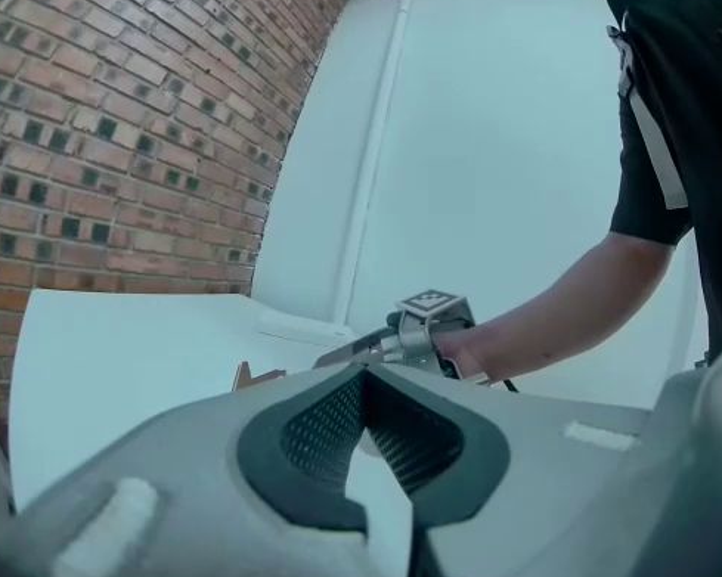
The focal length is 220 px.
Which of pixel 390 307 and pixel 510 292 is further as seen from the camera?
pixel 390 307

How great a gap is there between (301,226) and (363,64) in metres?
0.663

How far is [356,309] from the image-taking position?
1.971 feet

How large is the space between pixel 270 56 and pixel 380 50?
15.90 inches

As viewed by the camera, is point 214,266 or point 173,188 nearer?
point 173,188

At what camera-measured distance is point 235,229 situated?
0.657m

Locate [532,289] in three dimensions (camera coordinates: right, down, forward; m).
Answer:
(0.371, 0.014, 0.419)

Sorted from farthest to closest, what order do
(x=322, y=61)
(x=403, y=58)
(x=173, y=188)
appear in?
(x=322, y=61) > (x=403, y=58) > (x=173, y=188)

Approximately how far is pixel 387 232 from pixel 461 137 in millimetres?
321

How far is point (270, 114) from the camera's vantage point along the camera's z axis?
0.607 meters

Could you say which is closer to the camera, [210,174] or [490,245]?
[490,245]

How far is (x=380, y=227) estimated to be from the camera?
0.571m

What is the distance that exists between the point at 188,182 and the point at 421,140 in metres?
0.657

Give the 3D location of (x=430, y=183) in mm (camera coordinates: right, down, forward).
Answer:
(178, -262, 510)

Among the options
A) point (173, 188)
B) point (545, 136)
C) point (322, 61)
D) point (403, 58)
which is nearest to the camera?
point (545, 136)

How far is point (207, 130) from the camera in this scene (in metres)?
0.460

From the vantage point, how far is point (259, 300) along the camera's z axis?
2.509ft

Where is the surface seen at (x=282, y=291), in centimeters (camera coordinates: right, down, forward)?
(-25.6, 1.3, 71.3)

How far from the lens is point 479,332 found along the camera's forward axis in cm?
20.5

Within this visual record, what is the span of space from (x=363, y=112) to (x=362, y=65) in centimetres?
25.5

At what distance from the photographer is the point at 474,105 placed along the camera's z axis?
0.442 m

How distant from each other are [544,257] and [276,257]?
0.759 metres

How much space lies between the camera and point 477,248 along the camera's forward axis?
46.8cm
